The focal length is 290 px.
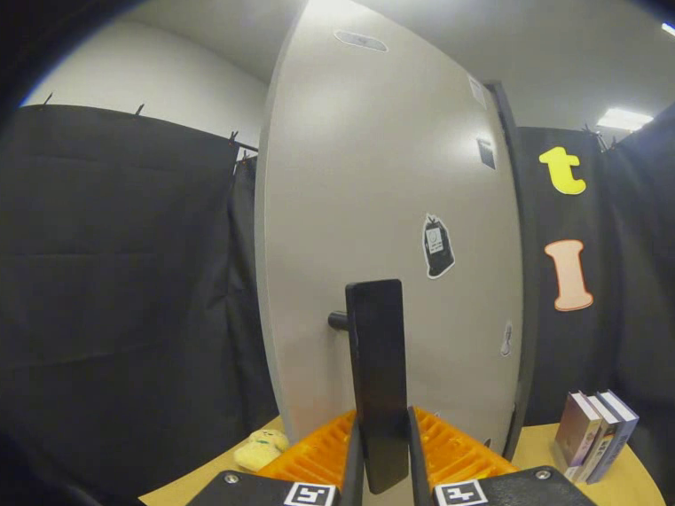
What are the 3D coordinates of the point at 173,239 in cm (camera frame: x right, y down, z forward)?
(-60.0, -6.9, 90.7)

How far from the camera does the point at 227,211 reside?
114.8 cm

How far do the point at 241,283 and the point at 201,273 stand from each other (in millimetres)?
179

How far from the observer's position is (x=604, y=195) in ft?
2.544

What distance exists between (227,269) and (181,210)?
344 millimetres

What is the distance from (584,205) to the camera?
2.704 feet

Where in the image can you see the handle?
[377, 373]

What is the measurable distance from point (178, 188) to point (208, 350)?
0.700 meters

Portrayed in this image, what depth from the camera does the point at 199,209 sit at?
40.09 inches

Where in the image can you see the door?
(384, 222)

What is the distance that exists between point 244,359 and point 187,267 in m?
0.478

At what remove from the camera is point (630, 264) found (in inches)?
26.14

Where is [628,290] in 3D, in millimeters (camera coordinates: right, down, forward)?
(1113, 133, 658)

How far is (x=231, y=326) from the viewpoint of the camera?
1.081m

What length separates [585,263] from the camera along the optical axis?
2.644 ft

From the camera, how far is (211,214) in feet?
3.527
